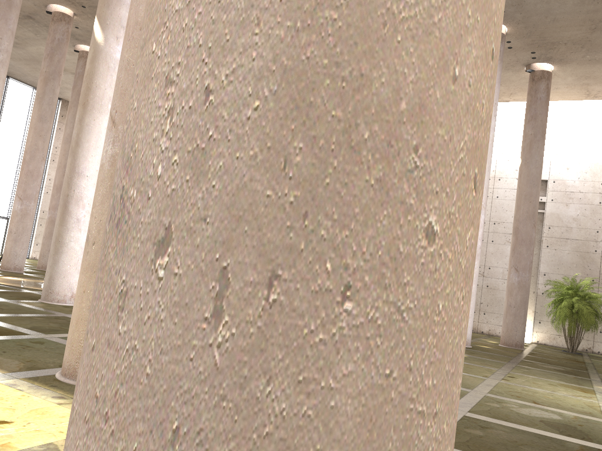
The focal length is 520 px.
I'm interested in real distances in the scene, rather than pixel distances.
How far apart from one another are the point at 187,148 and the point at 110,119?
532 centimetres

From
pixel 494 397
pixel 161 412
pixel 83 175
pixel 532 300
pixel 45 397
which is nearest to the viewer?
pixel 161 412

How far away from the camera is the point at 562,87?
2108 cm

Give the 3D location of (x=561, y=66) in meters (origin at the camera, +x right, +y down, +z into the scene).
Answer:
(9.66, -5.91, 19.32)

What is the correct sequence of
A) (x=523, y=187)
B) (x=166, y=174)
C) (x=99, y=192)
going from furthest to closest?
(x=523, y=187)
(x=99, y=192)
(x=166, y=174)

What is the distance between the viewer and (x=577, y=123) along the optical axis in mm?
23449

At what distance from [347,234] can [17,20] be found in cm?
2127

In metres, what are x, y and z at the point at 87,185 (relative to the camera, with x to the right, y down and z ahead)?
(-4.91, -0.93, 12.01)

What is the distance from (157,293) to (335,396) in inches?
12.7

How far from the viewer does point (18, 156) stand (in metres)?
31.5

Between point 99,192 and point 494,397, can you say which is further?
point 494,397

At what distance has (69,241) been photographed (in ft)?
38.7

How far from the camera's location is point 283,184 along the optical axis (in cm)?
80

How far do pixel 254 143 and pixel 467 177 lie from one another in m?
0.40

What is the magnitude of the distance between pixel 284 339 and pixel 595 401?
10323mm

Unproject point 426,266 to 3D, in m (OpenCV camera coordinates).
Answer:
(0.21, 0.07, 0.86)

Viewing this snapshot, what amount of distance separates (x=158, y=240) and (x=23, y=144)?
35562mm

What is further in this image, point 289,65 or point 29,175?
point 29,175

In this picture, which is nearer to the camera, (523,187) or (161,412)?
(161,412)

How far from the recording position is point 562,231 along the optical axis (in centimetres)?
2305

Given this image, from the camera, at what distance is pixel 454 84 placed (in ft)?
2.96

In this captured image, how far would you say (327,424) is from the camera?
0.78 metres

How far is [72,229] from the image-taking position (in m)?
11.8
